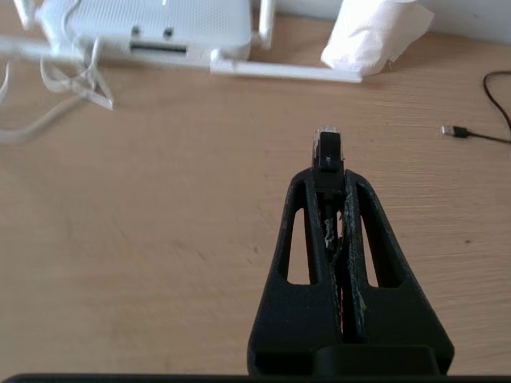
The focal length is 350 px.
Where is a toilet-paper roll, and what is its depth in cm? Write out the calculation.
Pixel: (380, 24)
Edges: (337, 19), (407, 47)
Span in pixels = sqrt((407 - 337)^2 + (47 - 19)^2) = 75 px
Actual span: about 8.4 cm
Depth = focal length * actual span / span in pixels = 350 * 8.4 / 75 = 39.2 cm
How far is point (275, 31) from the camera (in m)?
0.429
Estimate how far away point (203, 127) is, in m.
0.341
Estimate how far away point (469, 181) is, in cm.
37.0
